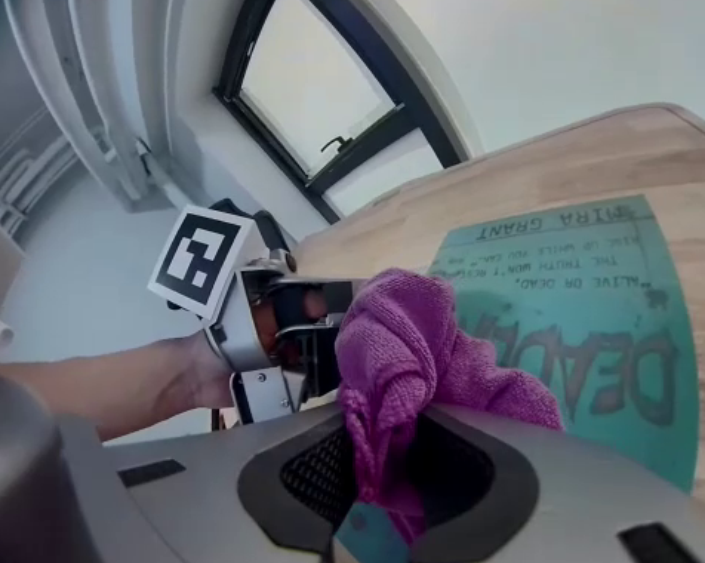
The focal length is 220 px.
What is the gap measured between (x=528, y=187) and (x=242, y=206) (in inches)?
61.30

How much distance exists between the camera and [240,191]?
1.28 m

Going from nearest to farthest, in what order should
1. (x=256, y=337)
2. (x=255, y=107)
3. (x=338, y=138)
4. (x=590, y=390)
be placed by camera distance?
(x=590, y=390) < (x=256, y=337) < (x=338, y=138) < (x=255, y=107)

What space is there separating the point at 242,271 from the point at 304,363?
0.257 feet

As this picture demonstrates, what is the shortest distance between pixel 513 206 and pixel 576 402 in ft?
0.76

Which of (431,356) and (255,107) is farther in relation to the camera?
(255,107)

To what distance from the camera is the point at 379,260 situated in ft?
1.18

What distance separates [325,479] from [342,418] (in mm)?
24

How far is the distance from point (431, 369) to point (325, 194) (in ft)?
4.76

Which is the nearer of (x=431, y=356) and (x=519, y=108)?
(x=431, y=356)

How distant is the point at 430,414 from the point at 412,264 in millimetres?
222

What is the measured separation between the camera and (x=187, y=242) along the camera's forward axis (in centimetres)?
13.6

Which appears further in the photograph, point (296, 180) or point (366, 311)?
point (296, 180)

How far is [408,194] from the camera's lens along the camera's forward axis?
1.672 ft

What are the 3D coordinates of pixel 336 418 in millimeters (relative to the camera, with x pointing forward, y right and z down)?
(80, -8, 53)

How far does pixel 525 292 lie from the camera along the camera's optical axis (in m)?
0.11

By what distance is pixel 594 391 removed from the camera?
5.2cm

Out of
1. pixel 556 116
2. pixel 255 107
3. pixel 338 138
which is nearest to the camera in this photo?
pixel 556 116

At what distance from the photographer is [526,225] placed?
0.445 ft

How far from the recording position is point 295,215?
1.39m

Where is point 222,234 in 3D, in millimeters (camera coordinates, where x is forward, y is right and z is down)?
(135, -82, -29)

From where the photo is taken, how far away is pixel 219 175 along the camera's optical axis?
1.28 m

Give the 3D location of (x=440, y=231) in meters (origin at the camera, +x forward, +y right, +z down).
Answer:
(0.288, 0.119, -0.069)
